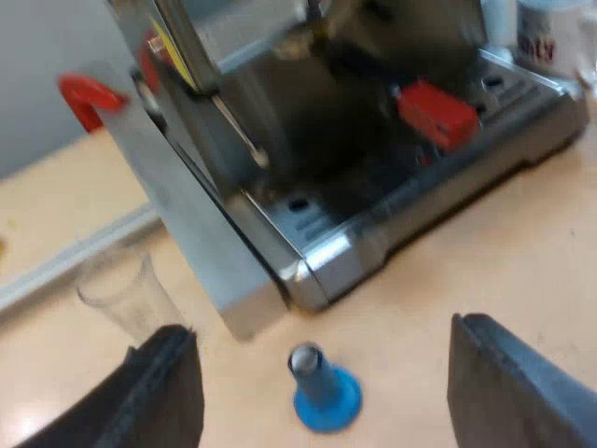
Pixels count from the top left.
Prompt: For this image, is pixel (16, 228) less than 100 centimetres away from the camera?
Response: Yep.

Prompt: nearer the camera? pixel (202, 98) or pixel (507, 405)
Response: Pixel (507, 405).

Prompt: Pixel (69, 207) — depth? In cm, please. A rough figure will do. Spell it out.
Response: Sixty-eight centimetres.

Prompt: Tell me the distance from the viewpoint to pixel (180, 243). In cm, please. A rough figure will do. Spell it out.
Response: Fifty-one centimetres.

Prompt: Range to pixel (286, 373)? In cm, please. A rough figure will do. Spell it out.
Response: Forty-five centimetres.

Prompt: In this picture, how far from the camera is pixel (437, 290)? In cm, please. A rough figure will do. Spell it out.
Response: Forty-six centimetres.

